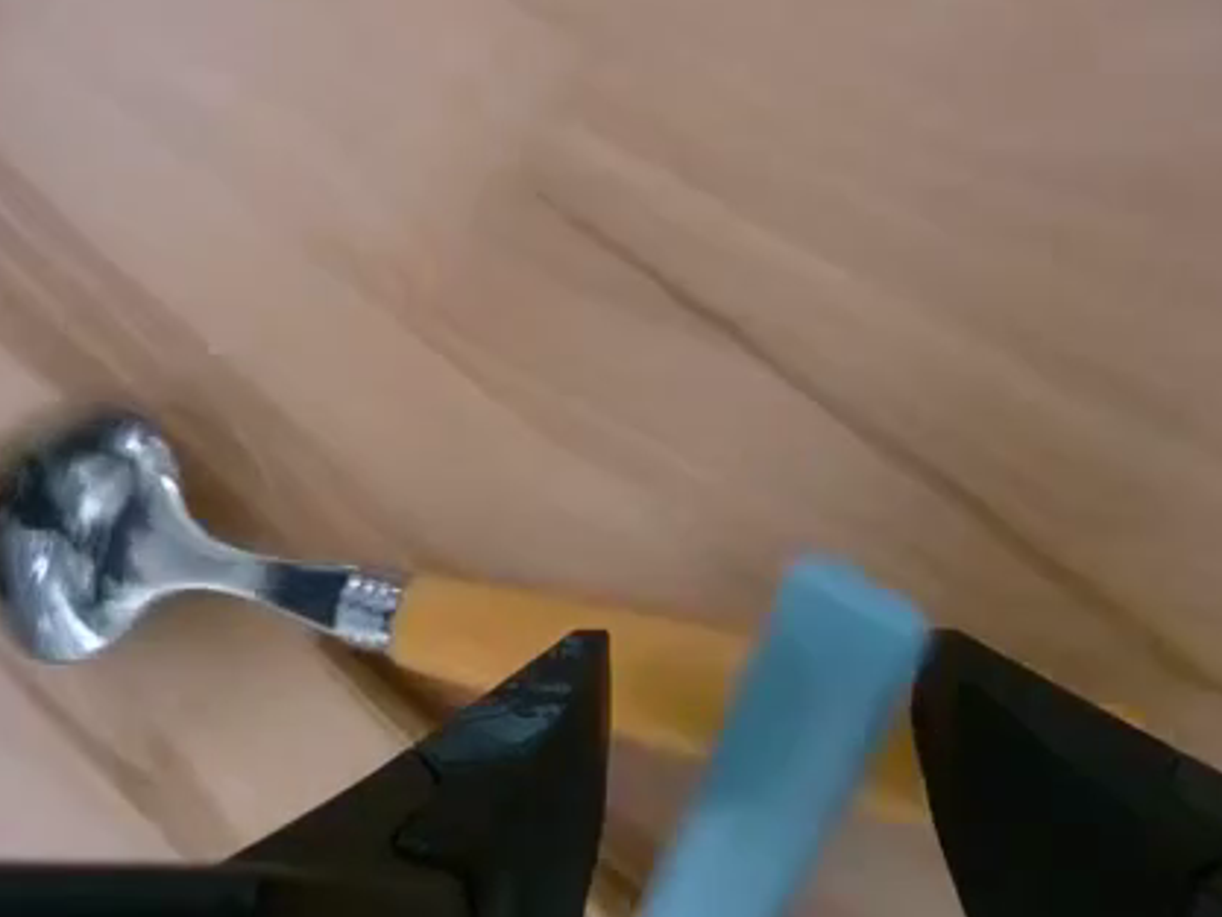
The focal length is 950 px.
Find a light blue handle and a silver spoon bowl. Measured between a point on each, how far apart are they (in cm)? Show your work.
Light blue handle: pixel (830, 669), depth ≈ 9.6 cm
Silver spoon bowl: pixel (101, 549), depth ≈ 13.1 cm
Gap across the image ≈ 9.7 cm
Depth gap = 13.1 − 9.6 = 3.5 cm
Straight-line distance = √(gap across the image² + depth gap²) = √(9.7² + 3.5²) = 10.3 cm
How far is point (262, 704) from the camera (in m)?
0.137
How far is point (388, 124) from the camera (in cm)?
12.6
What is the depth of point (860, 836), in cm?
11.1
